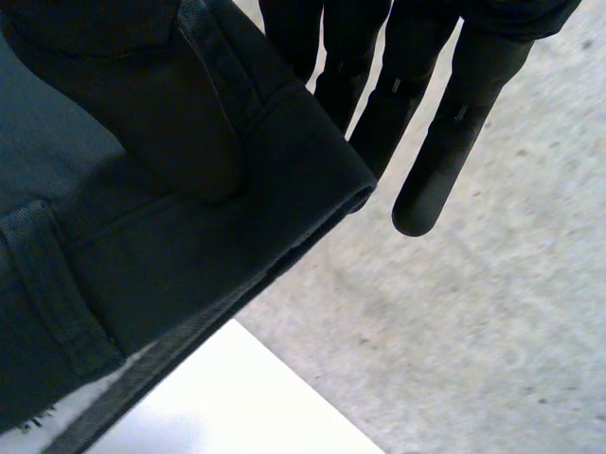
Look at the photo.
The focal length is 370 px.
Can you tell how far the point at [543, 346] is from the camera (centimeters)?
50.1 cm

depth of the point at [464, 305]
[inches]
20.3 in

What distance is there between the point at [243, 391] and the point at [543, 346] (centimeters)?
40.2 cm

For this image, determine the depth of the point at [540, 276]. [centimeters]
49.7 cm

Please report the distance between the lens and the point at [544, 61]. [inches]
18.9 in

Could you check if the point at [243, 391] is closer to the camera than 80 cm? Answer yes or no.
yes

